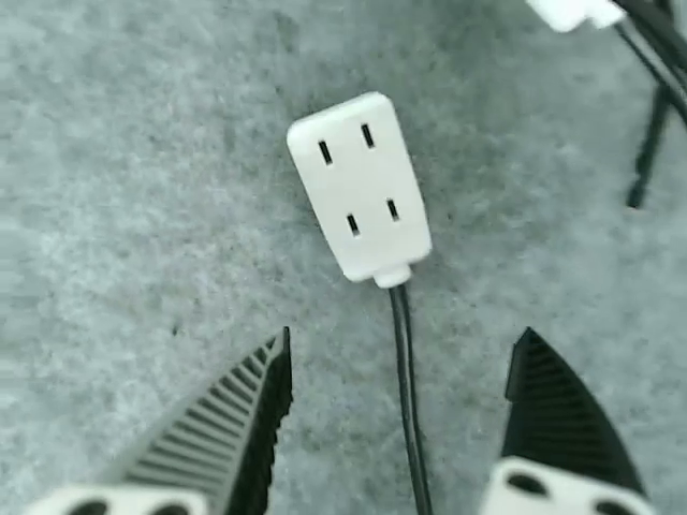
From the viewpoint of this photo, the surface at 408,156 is 12.7 centimeters away.
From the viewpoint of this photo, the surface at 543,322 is 14.8 centimeters away.
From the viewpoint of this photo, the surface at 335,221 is 13.2 centimeters away.
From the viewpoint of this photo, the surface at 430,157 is 12.7 centimeters away.
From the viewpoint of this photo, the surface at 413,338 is 15.0 centimeters away.
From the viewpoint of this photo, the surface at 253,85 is 12.0 centimeters away.
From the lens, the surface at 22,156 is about 12.9 centimeters away.
